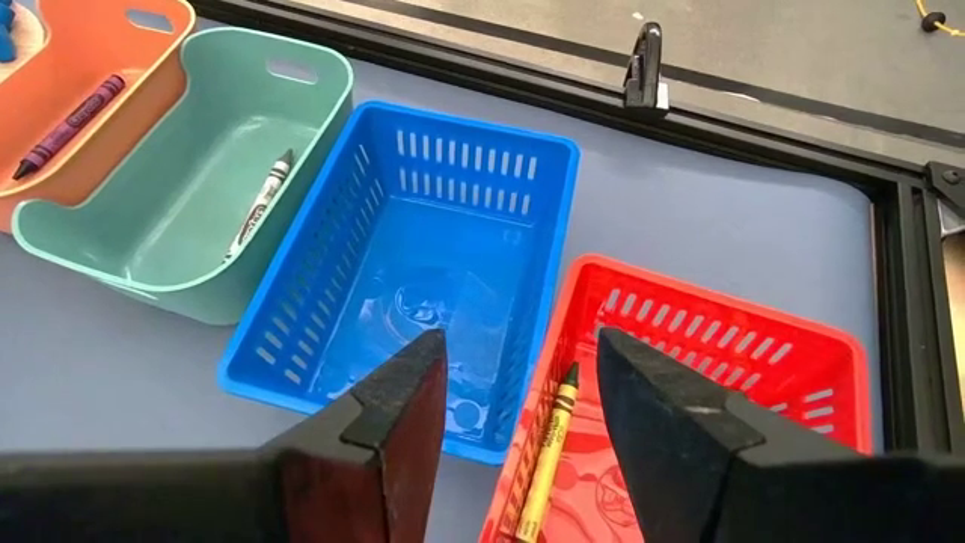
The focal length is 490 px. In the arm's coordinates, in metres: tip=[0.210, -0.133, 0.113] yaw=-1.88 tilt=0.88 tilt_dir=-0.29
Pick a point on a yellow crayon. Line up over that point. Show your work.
Yellow crayon: pixel (554, 445)
Where the gripper would land: (517, 423)
Gap right in the picture ~ 0.018 m
Gap up in the picture ~ 0.000 m
Picture right, in the arm's axes = (cos(yaw), sin(yaw)) = (cos(-1.88), sin(-1.88)) = (-0.304, -0.953)
Picture up, in the arm's axes = (-sin(yaw), cos(yaw)) = (0.953, -0.304)
Move = gap right * picture right + gap up * picture up = 0.018 * (-0.304, -0.953) + 0.000 * (0.953, -0.304) = (-0.005, -0.017) m
Goal = tip + move = (0.210, -0.133) + (-0.005, -0.017) = (0.205, -0.150) m
Length of the move = sqrt((-0.005)**2 + (-0.017)**2) = 0.018 m
Lined up to begin with (within 0.02 m)? 0.018 < 0.02, so yes
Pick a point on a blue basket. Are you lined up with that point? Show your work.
Blue basket: pixel (438, 258)
Where the gripper would land: (517, 423)
Gap right in the picture ~ -0.038 m
Gap up in the picture ~ 0.098 m
Picture right, in the arm's axes = (cos(yaw), sin(yaw)) = (cos(-1.88), sin(-1.88)) = (-0.304, -0.953)
Picture up, in the arm's axes = (-sin(yaw), cos(yaw)) = (0.953, -0.304)
Move = gap right * picture right + gap up * picture up = -0.038 * (-0.304, -0.953) + 0.098 * (0.953, -0.304) = (0.105, 0.006) m
Goal = tip + move = (0.210, -0.133) + (0.105, 0.006) = (0.315, -0.127) m
Length of the move = sqrt(0.105**2 + 0.006**2) = 0.105 m
Lined up (within 0.02 m)? 0.105 >= 0.02, so no
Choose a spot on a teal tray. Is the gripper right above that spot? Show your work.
Teal tray: pixel (180, 166)
Where the gripper would land: (517, 423)
Gap right in the picture ~ -0.181 m
Gap up in the picture ~ 0.145 m
Picture right, in the arm's axes = (cos(yaw), sin(yaw)) = (cos(-1.88), sin(-1.88)) = (-0.304, -0.953)
Picture up, in the arm's axes = (-sin(yaw), cos(yaw)) = (0.953, -0.304)
Move = gap right * picture right + gap up * picture up = -0.181 * (-0.304, -0.953) + 0.145 * (0.953, -0.304) = (0.193, 0.128) m
Goal = tip + move = (0.210, -0.133) + (0.193, 0.128) = (0.403, -0.005) m
Length of the move = sqrt(0.193**2 + 0.128**2) = 0.232 m
Lined up (within 0.02 m)? 0.232 >= 0.02, so no
